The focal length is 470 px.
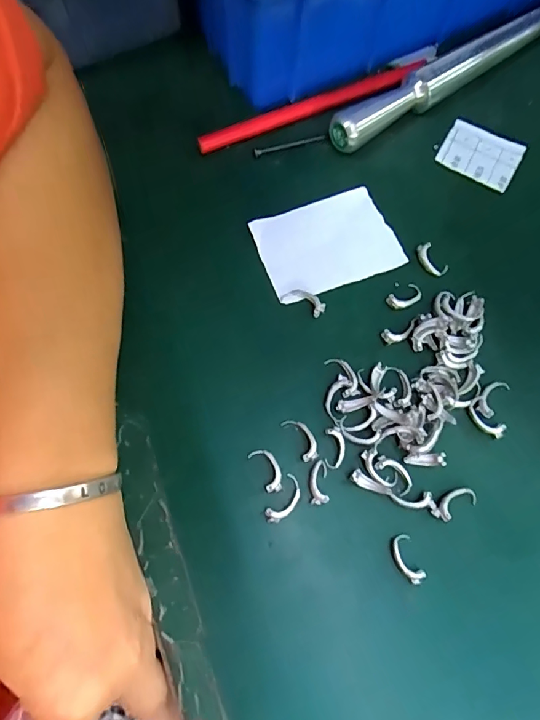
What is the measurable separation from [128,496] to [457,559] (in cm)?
15.7

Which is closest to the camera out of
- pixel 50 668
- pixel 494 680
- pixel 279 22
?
pixel 50 668

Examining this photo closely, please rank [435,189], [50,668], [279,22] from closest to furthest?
1. [50,668]
2. [279,22]
3. [435,189]

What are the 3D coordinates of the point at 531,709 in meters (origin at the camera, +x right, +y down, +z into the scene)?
(0.113, 0.151, 0.204)

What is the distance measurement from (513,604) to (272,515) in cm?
11.6

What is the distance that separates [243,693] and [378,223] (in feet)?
0.797

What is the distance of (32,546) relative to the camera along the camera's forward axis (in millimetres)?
168

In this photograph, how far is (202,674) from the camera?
0.203 meters

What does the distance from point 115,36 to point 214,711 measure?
0.369 meters

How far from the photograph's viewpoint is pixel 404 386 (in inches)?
9.45

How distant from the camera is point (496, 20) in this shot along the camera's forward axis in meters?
0.294

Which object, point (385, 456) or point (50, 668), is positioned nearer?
point (50, 668)

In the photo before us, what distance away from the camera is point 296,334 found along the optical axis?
0.250 metres

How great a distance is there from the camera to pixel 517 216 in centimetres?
27.4

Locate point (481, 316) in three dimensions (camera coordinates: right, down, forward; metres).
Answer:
(0.113, -0.023, 0.253)

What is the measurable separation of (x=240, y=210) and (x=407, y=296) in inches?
4.15

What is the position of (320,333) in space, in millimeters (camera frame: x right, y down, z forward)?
(27, -14, 250)

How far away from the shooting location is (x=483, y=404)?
23.9cm

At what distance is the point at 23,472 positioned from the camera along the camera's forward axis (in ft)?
0.568

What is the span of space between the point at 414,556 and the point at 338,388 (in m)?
0.086

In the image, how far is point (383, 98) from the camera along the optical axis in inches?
10.93

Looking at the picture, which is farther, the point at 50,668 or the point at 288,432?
the point at 288,432

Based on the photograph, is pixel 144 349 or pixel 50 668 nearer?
pixel 50 668
